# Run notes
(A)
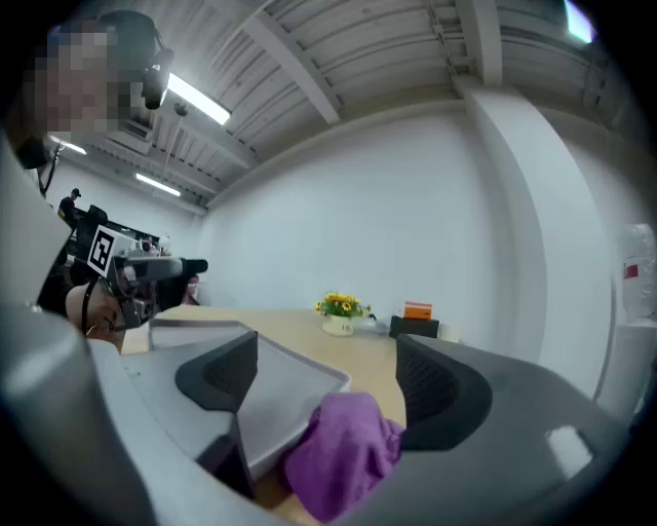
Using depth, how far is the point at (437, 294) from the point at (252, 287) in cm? 171.6 cm.
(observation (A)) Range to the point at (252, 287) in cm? 163.1 cm.
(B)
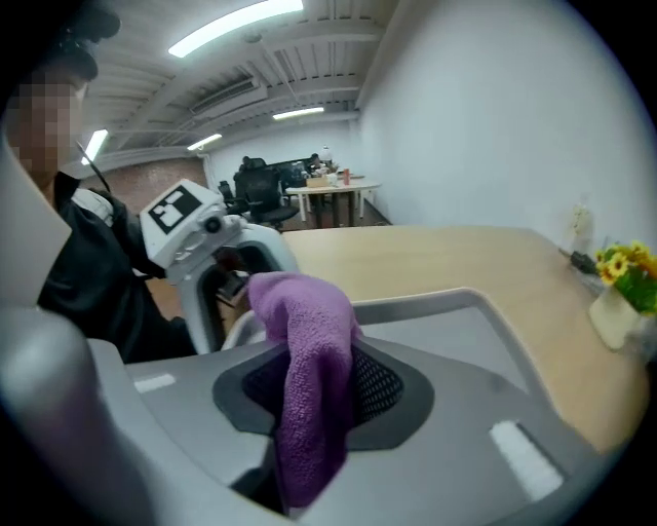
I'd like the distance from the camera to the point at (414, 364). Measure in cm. 5.9 cm.
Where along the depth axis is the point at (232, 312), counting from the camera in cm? 17.6 cm.
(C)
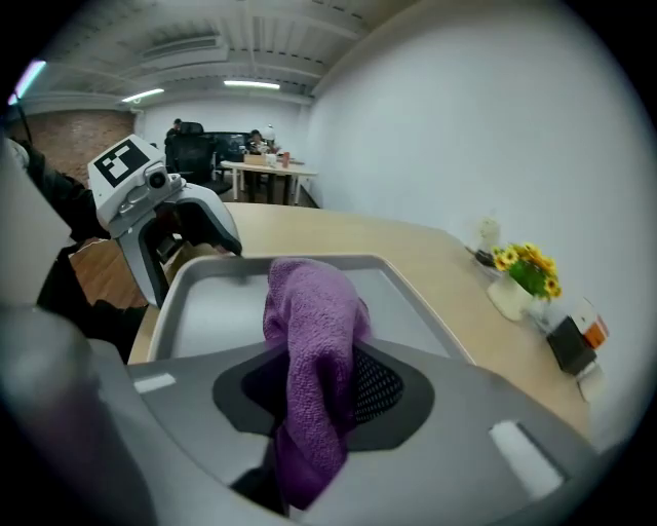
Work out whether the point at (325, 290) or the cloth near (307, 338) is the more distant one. The point at (325, 290).
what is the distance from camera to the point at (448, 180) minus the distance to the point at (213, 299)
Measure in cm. 54.8 cm.
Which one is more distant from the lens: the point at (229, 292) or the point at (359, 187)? The point at (359, 187).
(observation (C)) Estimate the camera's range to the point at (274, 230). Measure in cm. 28.4 cm.
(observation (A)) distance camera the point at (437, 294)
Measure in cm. 73.8 cm.
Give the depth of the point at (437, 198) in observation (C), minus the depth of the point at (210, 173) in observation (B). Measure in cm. -297.2 cm.
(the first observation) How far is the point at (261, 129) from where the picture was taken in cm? 173.0 cm.
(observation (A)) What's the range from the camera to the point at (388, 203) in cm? 100.1 cm.
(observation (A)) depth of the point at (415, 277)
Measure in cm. 82.3 cm.
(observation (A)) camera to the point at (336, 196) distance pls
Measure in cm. 125.2 cm.
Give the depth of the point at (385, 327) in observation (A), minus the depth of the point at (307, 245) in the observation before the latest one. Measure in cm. 34.6 cm.
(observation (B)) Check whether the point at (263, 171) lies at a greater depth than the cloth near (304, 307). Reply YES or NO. YES.
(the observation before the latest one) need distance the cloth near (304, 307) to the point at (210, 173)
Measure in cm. 574.1 cm.
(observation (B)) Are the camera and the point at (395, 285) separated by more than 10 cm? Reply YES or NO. YES.
